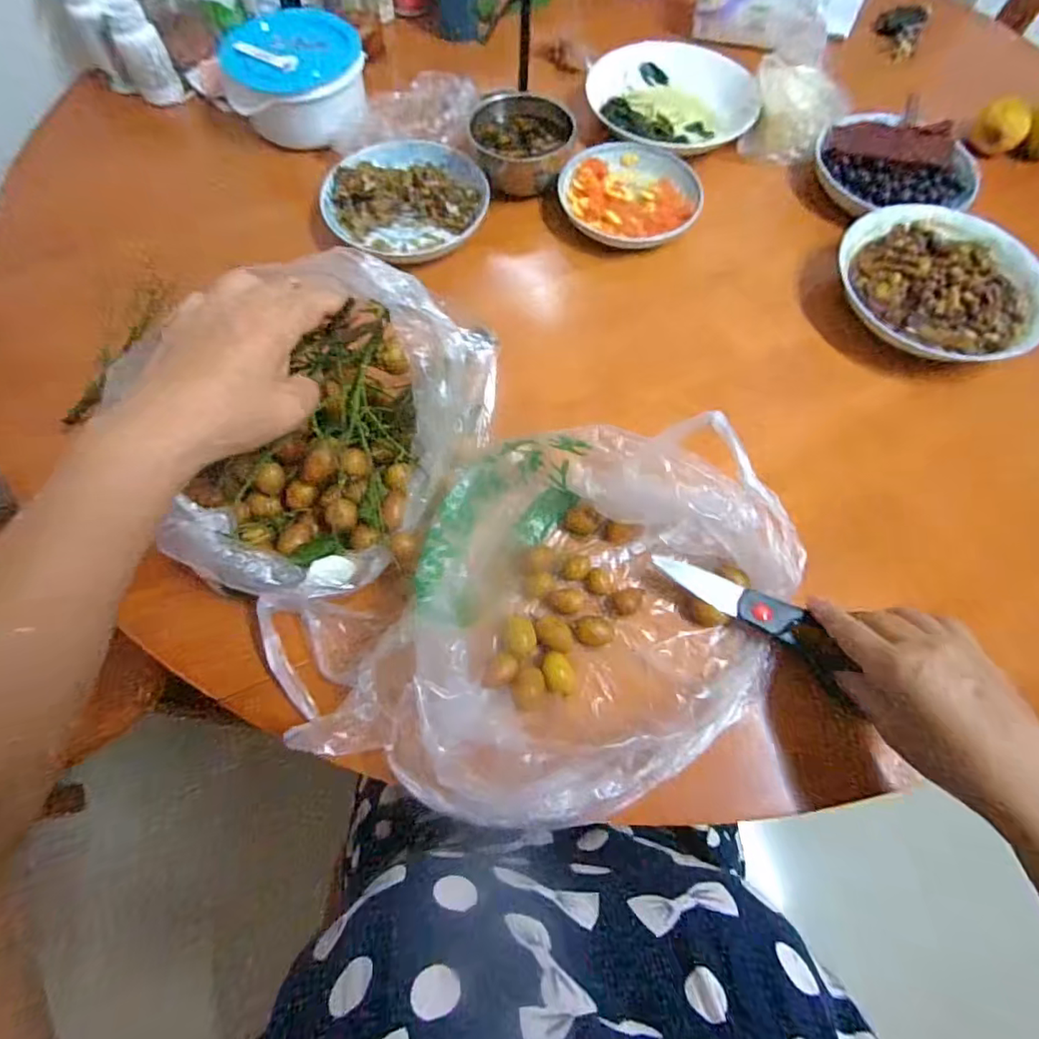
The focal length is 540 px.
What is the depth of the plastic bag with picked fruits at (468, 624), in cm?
38.5
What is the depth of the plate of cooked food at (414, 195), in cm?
59.3
